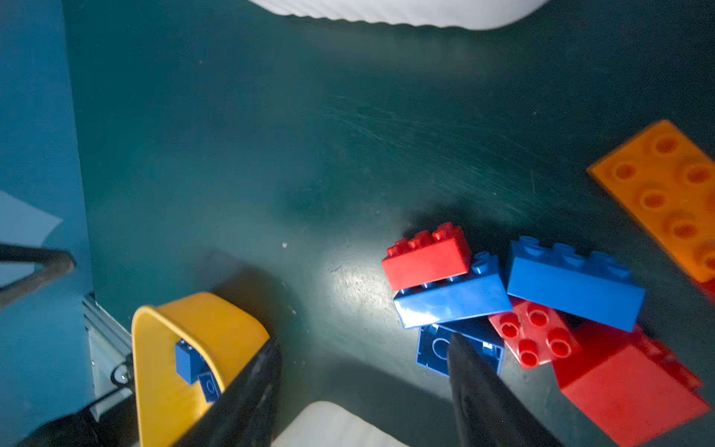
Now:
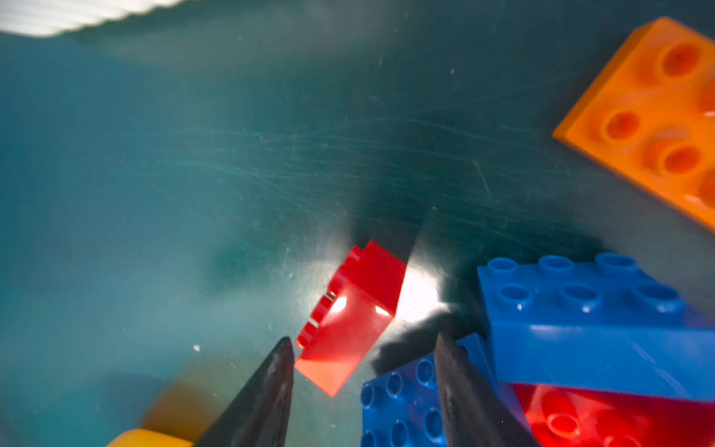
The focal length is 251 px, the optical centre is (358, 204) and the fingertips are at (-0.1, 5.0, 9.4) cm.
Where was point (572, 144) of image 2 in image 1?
[595, 177]
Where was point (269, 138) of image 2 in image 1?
[398, 118]
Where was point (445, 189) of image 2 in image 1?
[505, 184]
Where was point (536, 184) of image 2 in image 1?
[566, 197]
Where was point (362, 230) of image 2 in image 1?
[440, 195]
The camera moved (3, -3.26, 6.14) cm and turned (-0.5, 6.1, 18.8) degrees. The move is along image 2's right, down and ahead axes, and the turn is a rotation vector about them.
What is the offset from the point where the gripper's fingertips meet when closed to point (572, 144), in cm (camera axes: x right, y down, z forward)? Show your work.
In image 1: (595, 177)
Lens distortion: small, but non-square pixels can throw off triangulation
Estimated depth ≈ 7.5 cm
Right of the camera = (x - centre x) × depth / focal length = (572 - 358) × 7.5 / 251 = 6.4 cm
Down from the camera = (y - centre y) × depth / focal length = (144 - 204) × 7.5 / 251 = -1.8 cm
Offset = (right, down, depth) - fingertips = (6.4, -1.8, 7.5) - (-0.1, 5.0, 9.4) = (6.5, -6.8, -1.9) cm
Between the fingers? no
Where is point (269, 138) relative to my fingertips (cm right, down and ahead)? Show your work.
In image 1: (398, 118)
Lens distortion: small
With the camera's turn undone = (398, 118) rotated by (0.5, -6.1, -18.8) degrees = (342, 112)
Disparity in x = 342 - 269 = 73 px
Pixels from centre = 342 - 358 = -16 px
Depth = (focal length × move right - pixels from centre × move ahead) / disparity = (251 × 3 - (-16) × 6.14) / 73 = (753 - (-98.24)) / 73 = 851.24 / 73 = 11.7 cm
Right of the camera ≈ -4.2 cm
Down from the camera ≈ -2.9 cm
Offset = (right, down, depth) - fingertips = (-4.2, -2.9, 11.7) - (-0.1, 5.0, 9.4) = (-4.1, -7.9, 2.3) cm
Between the fingers? no
